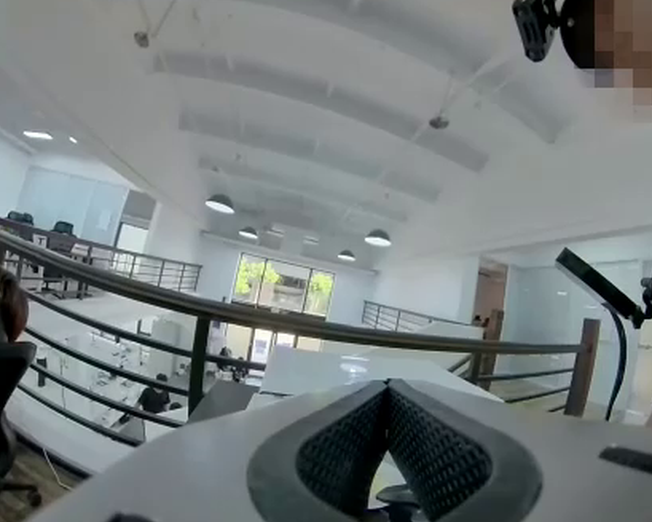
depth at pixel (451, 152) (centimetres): 341
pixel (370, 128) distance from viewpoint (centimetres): 362
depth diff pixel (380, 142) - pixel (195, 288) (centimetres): -303
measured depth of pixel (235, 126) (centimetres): 448
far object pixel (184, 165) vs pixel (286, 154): pixel (184, 165)
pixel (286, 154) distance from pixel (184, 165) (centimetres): 273
